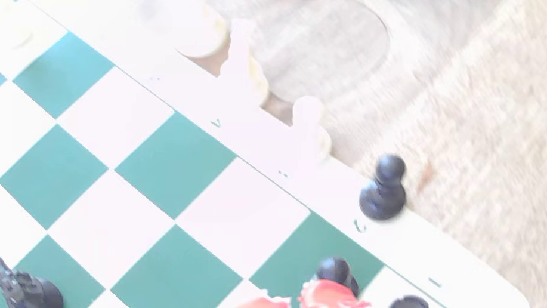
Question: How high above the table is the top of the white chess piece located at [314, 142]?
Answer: 2.4cm

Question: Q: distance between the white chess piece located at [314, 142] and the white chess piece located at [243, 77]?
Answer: 4.4cm

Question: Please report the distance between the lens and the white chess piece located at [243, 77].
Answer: 29.9cm

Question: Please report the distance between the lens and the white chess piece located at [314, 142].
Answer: 27.5cm

